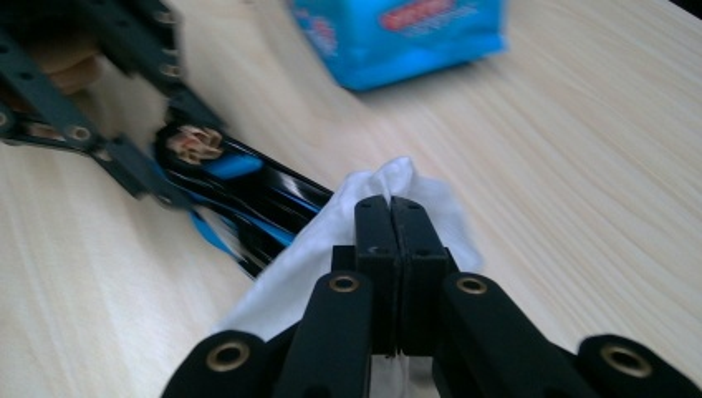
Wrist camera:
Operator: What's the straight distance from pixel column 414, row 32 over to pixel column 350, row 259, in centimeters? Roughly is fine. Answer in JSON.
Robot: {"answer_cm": 18}
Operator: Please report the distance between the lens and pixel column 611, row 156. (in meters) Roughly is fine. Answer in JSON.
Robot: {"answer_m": 0.23}
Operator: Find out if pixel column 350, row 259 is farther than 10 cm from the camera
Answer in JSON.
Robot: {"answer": false}
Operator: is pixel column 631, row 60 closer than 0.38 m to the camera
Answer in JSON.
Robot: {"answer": true}
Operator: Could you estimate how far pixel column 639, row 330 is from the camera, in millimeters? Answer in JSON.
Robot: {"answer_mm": 175}
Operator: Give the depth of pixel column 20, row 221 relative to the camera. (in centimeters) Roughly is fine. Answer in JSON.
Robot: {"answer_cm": 18}
